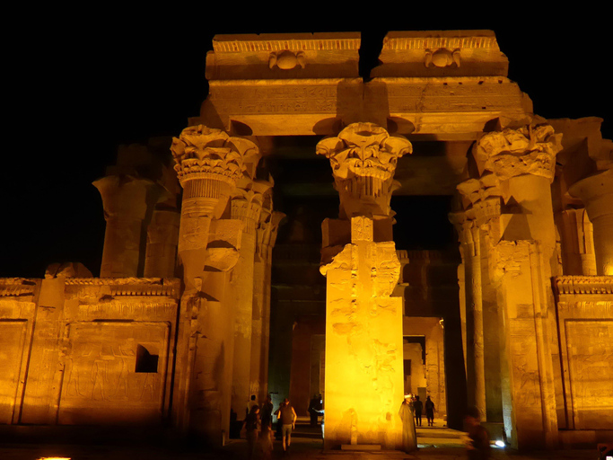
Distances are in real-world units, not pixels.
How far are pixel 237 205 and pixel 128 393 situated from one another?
5158 mm

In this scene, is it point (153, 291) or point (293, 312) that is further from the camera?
point (293, 312)

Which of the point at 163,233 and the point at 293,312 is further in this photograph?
the point at 293,312

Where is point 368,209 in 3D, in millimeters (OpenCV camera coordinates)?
(1286, -420, 12519)

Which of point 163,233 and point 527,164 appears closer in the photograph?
point 527,164

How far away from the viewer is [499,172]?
43.3 feet

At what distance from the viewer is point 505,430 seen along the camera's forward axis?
12441 mm

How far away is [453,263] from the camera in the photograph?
807 inches

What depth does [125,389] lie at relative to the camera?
12.5 meters

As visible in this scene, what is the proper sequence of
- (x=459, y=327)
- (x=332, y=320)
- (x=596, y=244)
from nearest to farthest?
(x=332, y=320)
(x=596, y=244)
(x=459, y=327)

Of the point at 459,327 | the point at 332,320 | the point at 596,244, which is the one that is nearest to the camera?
the point at 332,320

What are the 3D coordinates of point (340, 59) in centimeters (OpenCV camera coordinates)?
(78, -390, 1381)

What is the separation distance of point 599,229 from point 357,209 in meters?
7.05

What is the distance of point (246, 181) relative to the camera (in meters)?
15.1

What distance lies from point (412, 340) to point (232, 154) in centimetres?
1503

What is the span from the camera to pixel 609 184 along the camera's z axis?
49.8 ft

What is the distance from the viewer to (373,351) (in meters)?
11.5

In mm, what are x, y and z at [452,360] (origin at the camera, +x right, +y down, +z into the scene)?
(4470, 3992, 18429)

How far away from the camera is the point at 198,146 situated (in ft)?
43.4

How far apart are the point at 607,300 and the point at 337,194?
10.3 metres

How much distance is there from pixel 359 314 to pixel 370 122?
13.9ft

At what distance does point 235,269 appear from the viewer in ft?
46.2

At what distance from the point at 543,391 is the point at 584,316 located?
6.18ft
